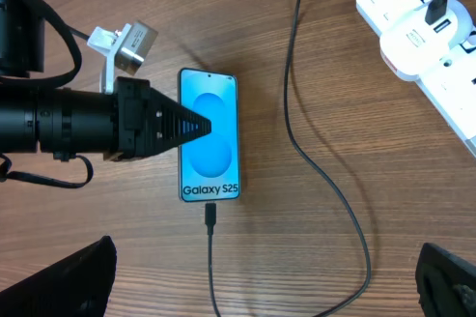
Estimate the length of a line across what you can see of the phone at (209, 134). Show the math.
Actual size: about 14.7 cm
Edges: (209, 72), (209, 199)
Apparent size = 199 - 72 = 127 px
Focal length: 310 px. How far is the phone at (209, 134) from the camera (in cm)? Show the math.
Depth = focal length * actual size / apparent size = 310 * 14.7 / 127 = 35.9 cm
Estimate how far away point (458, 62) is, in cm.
27.9
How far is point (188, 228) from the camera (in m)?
0.396
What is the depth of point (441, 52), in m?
0.258
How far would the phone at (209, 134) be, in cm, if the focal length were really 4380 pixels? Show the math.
Depth = focal length * actual size / apparent size = 4380 * 14.7 / 127 = 507.0 cm
